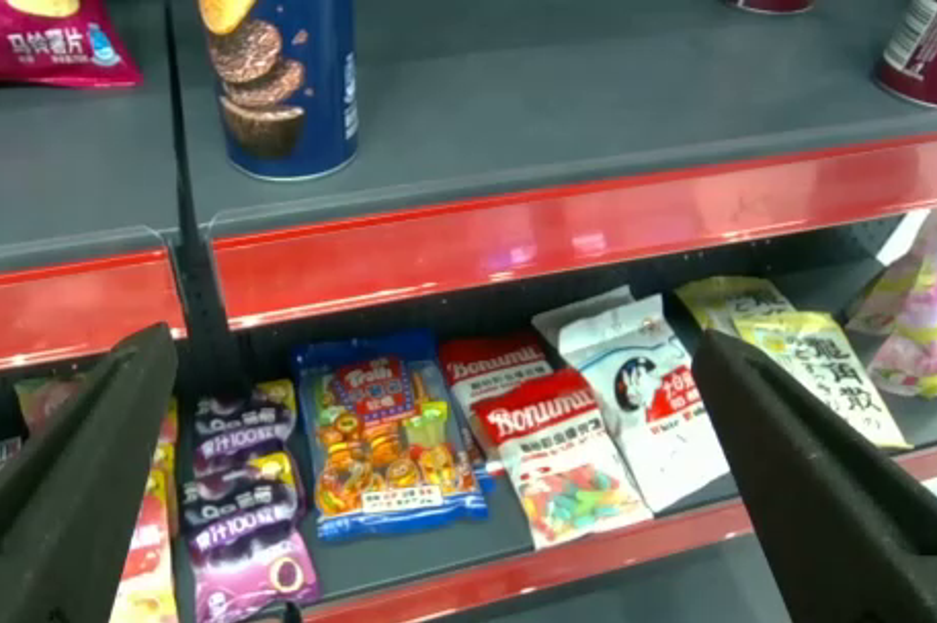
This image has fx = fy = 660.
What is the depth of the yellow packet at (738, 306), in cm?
81.1
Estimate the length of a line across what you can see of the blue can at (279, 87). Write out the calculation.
Real size ≈ 5.9 cm
Edges: (218, 91), (355, 84)
Size in pixels = √((355 - 218)² + (91 - 84)²) = 137 px
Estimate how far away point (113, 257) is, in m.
0.269
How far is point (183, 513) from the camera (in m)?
0.641
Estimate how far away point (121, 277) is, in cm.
27.1
